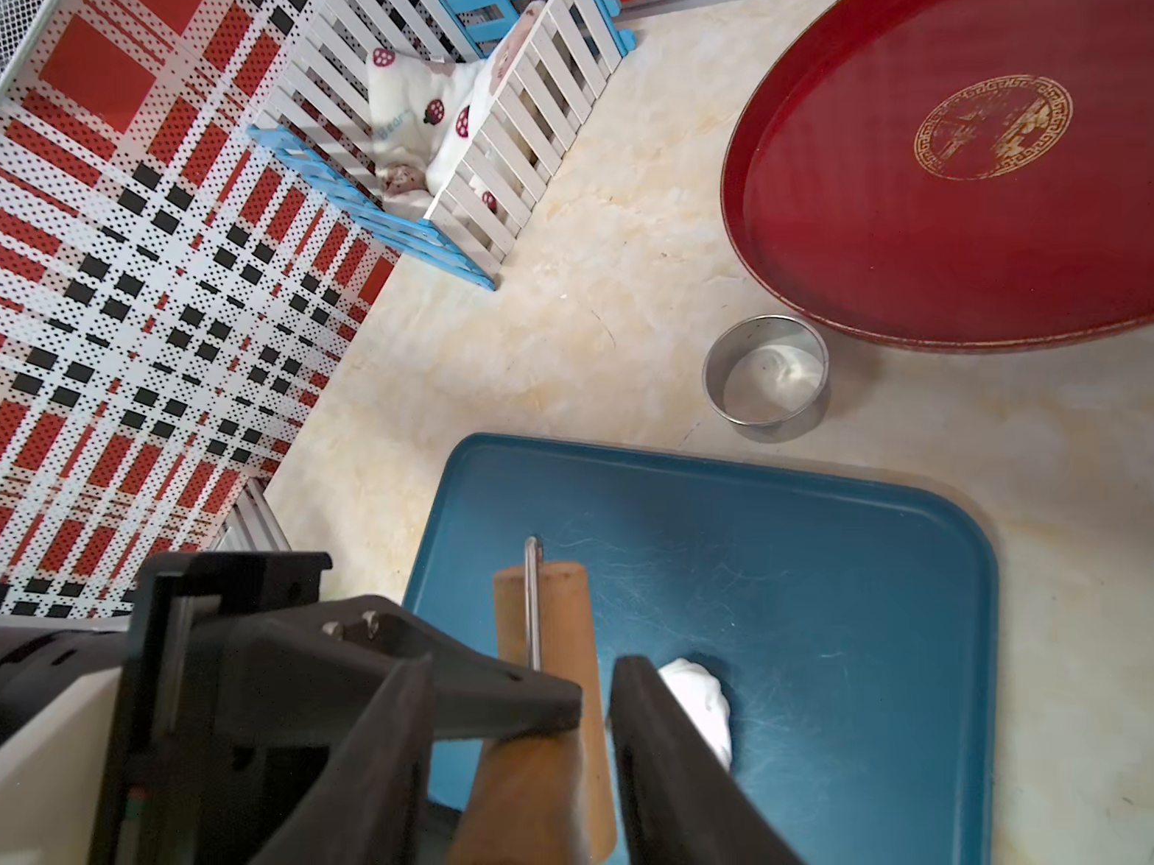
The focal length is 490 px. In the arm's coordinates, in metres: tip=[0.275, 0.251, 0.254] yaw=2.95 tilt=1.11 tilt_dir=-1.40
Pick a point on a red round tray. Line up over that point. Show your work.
Red round tray: pixel (969, 170)
Spot straight below the gripper: (580, 702)
Gap right in the image ≈ 0.177 m
Gap up in the image ≈ 0.274 m
Image right, in the arm's axes = (cos(yaw), sin(yaw)) = (cos(2.95), sin(2.95)) = (-0.982, 0.190)
Image up, in the arm's axes = (-sin(yaw), cos(yaw)) = (-0.190, -0.982)
Move = gap right · image right + gap up · image up = 0.177 · (-0.982, 0.190) + 0.274 · (-0.190, -0.982) = (-0.226, -0.235) m
New position = tip + move = (0.275, 0.251) + (-0.226, -0.235) = (0.049, 0.016) m
Distance to move = √((-0.226)² + (-0.235)²) = 0.326 m
Lined up already (within 0.02 m)? 0.326 ≥ 0.02, so no
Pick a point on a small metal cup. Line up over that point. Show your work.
Small metal cup: pixel (768, 363)
Spot straight below the gripper: (580, 702)
Gap right in the image ≈ 0.042 m
Gap up in the image ≈ 0.199 m
Image right, in the arm's axes = (cos(yaw), sin(yaw)) = (cos(2.95), sin(2.95)) = (-0.982, 0.190)
Image up, in the arm's axes = (-sin(yaw), cos(yaw)) = (-0.190, -0.982)
Move = gap right · image right + gap up · image up = 0.042 · (-0.982, 0.190) + 0.199 · (-0.190, -0.982) = (-0.079, -0.187) m
New position = tip + move = (0.275, 0.251) + (-0.079, -0.187) = (0.196, 0.064) m
Distance to move = √((-0.079)² + (-0.187)²) = 0.203 m
Lined up already (within 0.02 m)? 0.203 ≥ 0.02, so no
